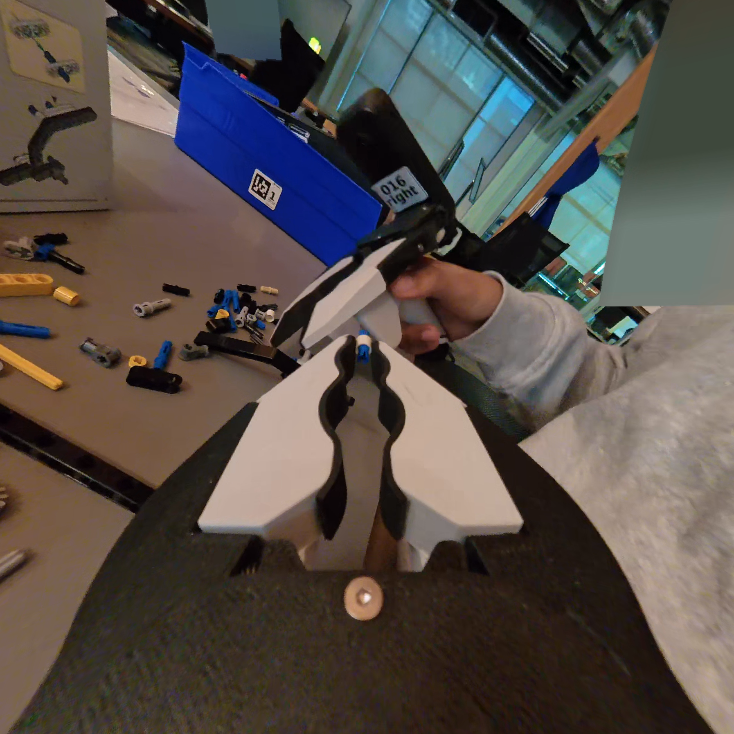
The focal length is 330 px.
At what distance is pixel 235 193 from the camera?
0.436 m

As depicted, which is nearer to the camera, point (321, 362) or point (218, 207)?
point (321, 362)

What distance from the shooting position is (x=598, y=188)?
4.733 metres

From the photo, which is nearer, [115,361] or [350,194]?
[115,361]

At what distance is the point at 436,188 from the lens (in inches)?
10.24

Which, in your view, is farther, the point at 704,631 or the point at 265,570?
the point at 704,631

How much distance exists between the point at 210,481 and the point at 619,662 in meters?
0.077

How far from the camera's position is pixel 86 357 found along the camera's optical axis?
16.1 centimetres

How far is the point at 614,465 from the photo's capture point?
0.687 ft

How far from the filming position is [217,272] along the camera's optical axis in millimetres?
281

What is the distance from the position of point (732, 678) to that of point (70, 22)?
43.7 centimetres

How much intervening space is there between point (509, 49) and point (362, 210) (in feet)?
19.377

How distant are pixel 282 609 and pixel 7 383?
16.2 cm

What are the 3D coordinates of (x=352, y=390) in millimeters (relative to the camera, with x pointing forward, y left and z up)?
(272, 13, -21)

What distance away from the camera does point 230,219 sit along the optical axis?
37.0 centimetres

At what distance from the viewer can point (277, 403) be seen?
0.312 feet

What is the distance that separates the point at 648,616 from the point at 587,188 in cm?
614.3

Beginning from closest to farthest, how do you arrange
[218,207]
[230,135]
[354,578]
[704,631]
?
[354,578] < [704,631] < [218,207] < [230,135]

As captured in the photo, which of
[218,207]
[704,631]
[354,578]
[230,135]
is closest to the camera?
[354,578]

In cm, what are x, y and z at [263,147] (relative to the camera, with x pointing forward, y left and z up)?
(39.6, 12.3, 25.7)

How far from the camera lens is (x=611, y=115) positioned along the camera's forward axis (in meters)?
2.148

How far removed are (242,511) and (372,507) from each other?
146 millimetres

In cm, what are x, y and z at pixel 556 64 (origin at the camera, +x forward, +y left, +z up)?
(406.4, -227.6, 363.6)
